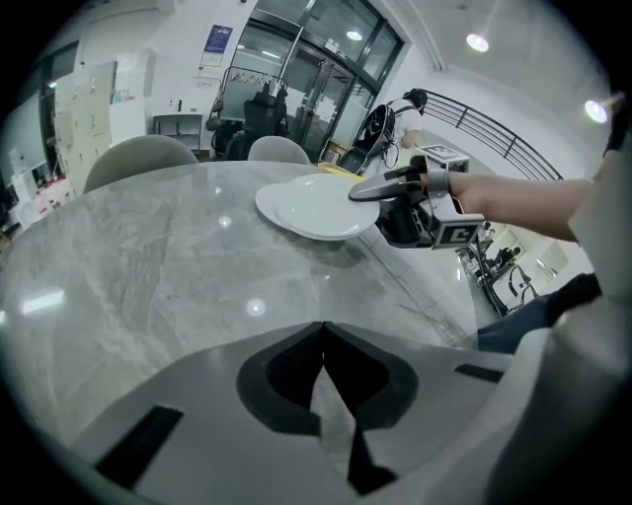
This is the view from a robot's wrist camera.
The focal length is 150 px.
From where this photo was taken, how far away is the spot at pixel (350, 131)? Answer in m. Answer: 3.125
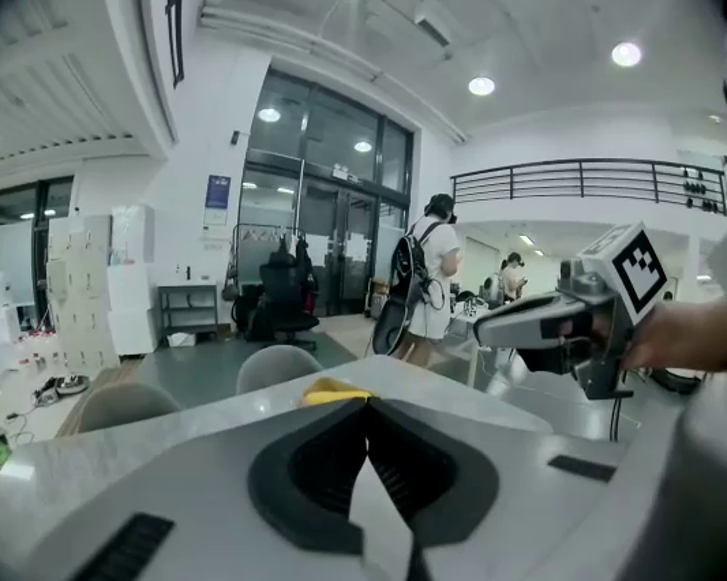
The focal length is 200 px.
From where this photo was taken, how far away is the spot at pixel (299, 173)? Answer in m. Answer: 3.073
